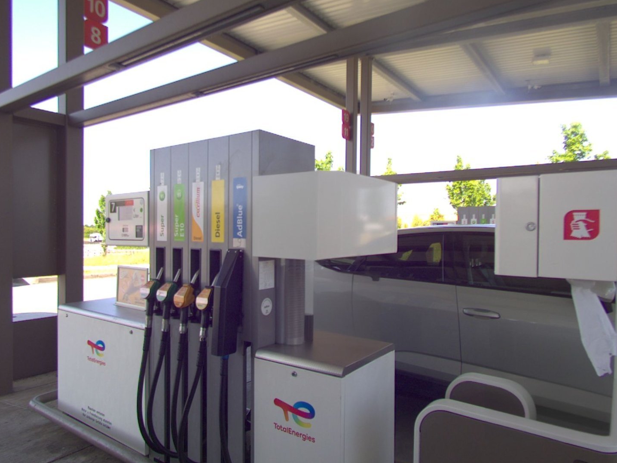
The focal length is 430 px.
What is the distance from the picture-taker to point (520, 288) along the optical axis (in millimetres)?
2871

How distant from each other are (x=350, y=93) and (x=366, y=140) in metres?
8.38

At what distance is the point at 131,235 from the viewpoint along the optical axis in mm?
2693

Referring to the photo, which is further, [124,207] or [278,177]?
[124,207]

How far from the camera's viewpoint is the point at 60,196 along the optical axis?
4.32 metres

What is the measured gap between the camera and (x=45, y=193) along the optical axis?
14.0 feet

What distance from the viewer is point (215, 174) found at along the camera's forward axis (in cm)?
234

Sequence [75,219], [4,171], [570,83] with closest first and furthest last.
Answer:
[570,83] < [4,171] < [75,219]

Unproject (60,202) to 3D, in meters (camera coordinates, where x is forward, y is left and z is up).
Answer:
(4.32, 2.60, 0.29)

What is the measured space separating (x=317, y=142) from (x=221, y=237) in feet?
2.20

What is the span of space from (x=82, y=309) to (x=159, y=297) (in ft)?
6.57

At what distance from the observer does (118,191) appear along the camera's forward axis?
2846 millimetres

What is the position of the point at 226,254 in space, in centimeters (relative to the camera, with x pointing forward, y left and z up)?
(232, 45, -12)

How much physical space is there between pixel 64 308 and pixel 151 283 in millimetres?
4604

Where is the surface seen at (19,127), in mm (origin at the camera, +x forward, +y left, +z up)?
(4039, 2859, 1001)

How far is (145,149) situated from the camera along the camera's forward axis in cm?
251

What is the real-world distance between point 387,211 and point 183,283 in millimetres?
12225

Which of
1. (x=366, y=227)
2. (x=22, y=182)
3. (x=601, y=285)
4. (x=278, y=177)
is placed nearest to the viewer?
(x=366, y=227)

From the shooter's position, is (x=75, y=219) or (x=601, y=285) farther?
(x=75, y=219)

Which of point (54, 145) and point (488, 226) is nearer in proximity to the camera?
point (488, 226)

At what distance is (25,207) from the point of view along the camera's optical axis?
409 centimetres

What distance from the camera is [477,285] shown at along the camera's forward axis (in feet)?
9.93

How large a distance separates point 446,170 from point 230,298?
5.58m
